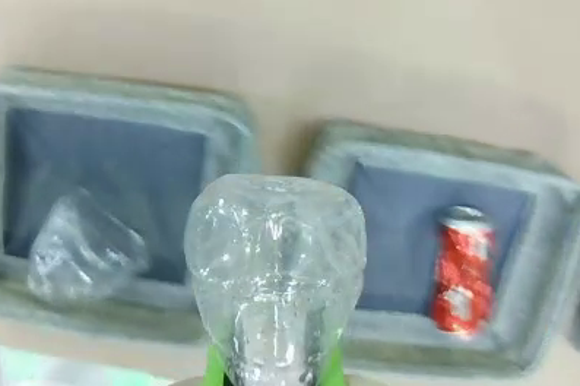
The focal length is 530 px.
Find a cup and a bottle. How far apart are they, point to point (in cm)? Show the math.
Cup: pixel (86, 250), depth ≈ 48.3 cm
Bottle: pixel (275, 269), depth ≈ 11.5 cm
Difference in the image plane ≈ 15.4 cm
Depth difference = 48.3 - 11.5 = 36.8 cm
Straight-line distance = √(difference in the image plane² + depth difference²) = √(15.4² + 36.8²) = 39.9 cm
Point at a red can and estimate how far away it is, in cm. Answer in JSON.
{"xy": [462, 272], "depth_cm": 48.6}
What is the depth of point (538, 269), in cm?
50.2
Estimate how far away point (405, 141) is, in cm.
45.8
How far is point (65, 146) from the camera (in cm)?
49.7
